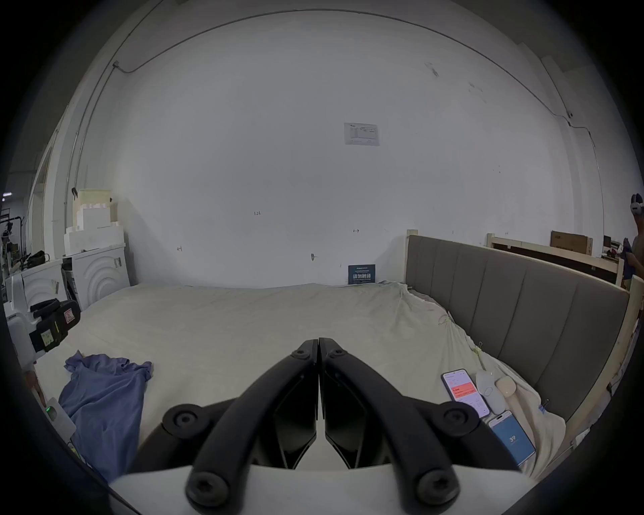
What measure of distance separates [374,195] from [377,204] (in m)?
0.06

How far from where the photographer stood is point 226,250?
1.15 meters

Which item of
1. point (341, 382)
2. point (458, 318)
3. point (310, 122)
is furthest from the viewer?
point (310, 122)

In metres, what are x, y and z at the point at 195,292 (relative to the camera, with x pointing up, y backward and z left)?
(-0.210, -0.995, 0.779)

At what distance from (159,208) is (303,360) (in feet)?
5.40

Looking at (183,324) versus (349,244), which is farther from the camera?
(349,244)

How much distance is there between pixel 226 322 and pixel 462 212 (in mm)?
1596

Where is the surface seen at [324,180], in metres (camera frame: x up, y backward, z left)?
(0.465, -1.089, -0.013)

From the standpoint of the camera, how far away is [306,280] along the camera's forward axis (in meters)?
1.19

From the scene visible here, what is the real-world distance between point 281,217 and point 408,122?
1.09 metres

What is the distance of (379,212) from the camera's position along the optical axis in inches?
44.47

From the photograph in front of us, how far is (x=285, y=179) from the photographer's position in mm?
1082

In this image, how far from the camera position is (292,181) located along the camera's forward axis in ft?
3.56

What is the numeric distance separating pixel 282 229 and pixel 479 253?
1.01m

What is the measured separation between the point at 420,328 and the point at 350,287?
53.6cm

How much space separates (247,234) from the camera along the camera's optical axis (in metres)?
1.14

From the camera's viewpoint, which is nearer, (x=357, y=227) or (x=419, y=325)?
(x=419, y=325)

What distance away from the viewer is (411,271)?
1.01 metres

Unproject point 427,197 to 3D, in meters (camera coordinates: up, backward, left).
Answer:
(0.403, -1.115, -0.701)

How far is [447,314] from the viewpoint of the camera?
1.980 feet

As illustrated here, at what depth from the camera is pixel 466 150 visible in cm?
103.6

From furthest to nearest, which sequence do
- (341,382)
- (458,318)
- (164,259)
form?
1. (164,259)
2. (458,318)
3. (341,382)

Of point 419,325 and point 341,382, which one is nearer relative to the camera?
point 341,382
